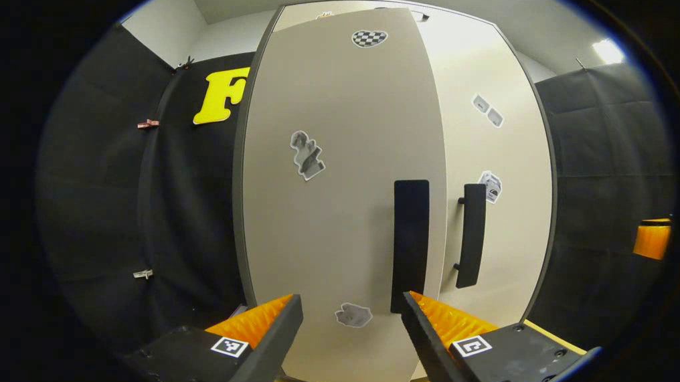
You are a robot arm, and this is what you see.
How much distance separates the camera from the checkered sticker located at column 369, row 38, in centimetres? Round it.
Roughly 21 centimetres.

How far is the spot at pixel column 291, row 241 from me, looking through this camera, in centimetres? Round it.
Around 23 centimetres.

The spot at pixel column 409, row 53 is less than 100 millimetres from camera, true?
no

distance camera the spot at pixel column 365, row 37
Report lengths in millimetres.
Looks like 210 millimetres.

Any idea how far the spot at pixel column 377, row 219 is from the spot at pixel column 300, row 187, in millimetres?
approx 90 millimetres

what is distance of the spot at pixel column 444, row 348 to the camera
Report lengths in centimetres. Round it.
Around 6 centimetres.

